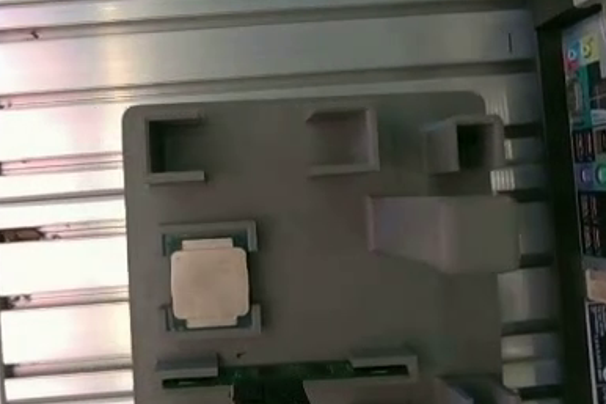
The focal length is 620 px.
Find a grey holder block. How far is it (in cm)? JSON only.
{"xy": [459, 233], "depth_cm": 22.9}
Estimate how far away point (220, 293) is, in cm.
34.8
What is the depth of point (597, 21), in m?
0.33
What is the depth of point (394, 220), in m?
0.32
